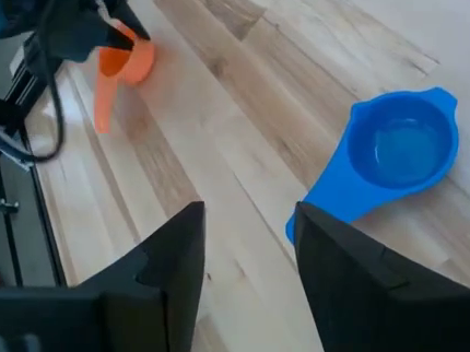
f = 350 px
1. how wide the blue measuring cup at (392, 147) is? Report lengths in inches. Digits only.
2.5
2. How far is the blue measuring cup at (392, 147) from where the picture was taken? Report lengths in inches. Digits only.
9.8
